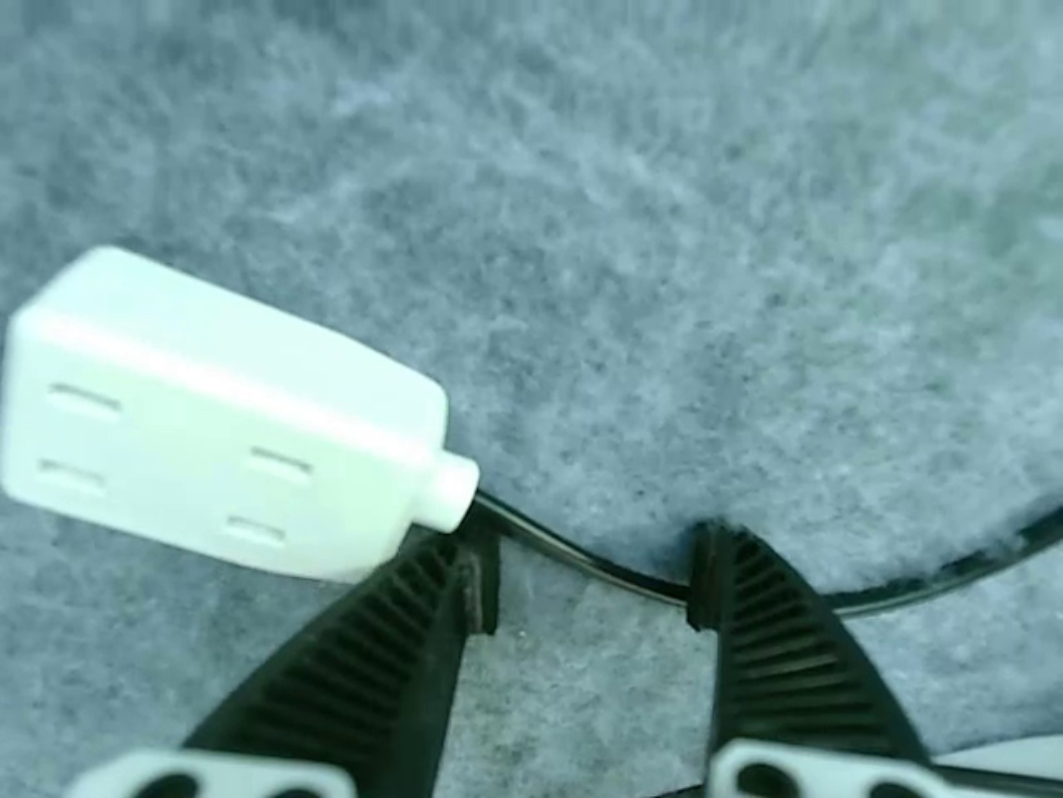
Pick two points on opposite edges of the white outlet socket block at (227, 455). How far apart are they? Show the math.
Real size: about 3.3 cm
Endpoints: (200, 552), (270, 307)
Apparent size = sqrt((270 - 200)^2 + (552 - 307)^2) = 255 px
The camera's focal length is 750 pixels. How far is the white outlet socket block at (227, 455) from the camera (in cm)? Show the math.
Depth = focal length * real size / apparent size = 750 * 3.3 / 255 = 9.7 cm
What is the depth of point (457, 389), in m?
0.11
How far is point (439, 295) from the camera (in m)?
0.10
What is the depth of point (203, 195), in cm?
9.5
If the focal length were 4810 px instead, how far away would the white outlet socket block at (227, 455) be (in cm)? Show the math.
Depth = focal length * real size / apparent size = 4810 * 3.3 / 255 = 62.2 cm
